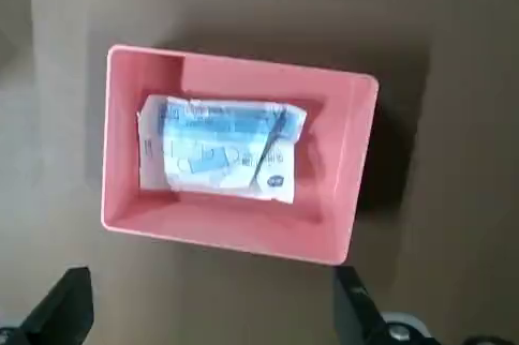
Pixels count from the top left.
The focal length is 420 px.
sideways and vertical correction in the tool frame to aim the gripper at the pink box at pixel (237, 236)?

right: 0.2 inches / down: 5.6 inches

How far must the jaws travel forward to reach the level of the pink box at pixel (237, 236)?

15.3 inches

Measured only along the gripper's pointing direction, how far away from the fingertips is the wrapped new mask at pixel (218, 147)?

17.0 inches

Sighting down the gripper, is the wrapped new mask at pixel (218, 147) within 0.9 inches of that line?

no

